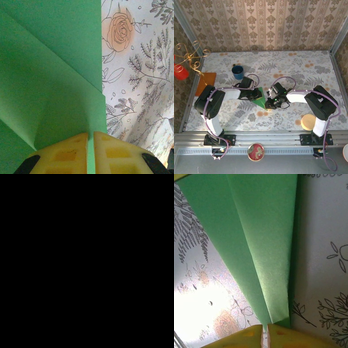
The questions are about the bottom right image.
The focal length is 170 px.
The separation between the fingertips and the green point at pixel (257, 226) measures 2 in.
